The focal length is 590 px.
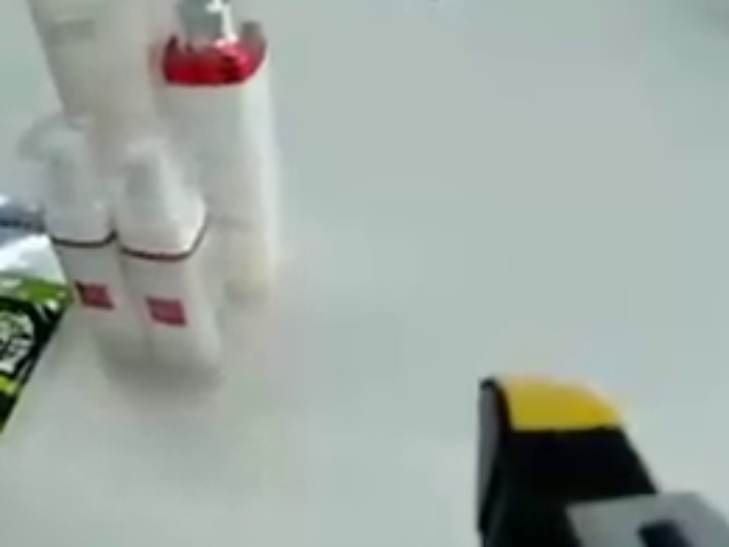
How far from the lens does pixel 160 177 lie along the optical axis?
0.182 m

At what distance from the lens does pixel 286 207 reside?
0.335m

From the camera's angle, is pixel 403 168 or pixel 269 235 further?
pixel 403 168

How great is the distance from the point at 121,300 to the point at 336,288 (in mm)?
113

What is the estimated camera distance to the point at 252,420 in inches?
9.49

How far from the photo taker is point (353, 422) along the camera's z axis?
0.797 feet

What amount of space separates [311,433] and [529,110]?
0.936 ft

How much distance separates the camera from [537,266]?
30.6 cm

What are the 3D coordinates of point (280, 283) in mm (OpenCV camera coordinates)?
(-42, 5, 295)

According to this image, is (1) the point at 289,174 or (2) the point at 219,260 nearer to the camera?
(2) the point at 219,260

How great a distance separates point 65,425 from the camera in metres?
0.228

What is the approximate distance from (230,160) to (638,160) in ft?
0.938

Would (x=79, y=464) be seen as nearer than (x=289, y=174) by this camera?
Yes

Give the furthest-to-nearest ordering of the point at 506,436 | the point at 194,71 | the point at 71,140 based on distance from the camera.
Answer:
the point at 194,71 > the point at 71,140 > the point at 506,436

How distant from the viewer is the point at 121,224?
18.9cm

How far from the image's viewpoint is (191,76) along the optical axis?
203mm

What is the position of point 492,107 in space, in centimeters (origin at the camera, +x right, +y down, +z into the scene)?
(9.8, -11.4, 41.2)

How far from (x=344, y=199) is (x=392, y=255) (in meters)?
0.052

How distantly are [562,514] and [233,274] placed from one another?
0.731ft

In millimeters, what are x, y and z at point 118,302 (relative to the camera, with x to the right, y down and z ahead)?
(-94, 14, 214)

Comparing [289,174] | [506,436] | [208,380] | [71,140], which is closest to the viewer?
[506,436]

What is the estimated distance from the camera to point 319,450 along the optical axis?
0.767 ft

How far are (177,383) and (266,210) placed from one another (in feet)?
0.288
